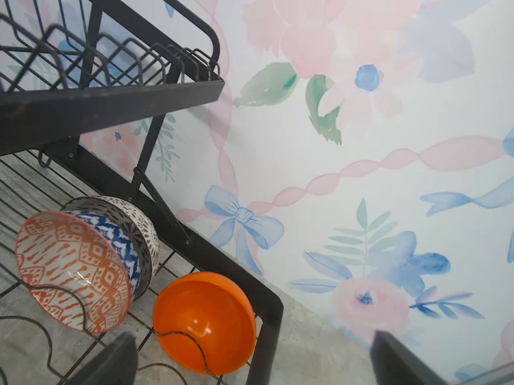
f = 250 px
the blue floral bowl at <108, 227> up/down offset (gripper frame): 3 cm down
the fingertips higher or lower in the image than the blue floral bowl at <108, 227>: lower
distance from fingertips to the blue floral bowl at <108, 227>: 18 cm
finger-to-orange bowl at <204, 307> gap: 20 cm
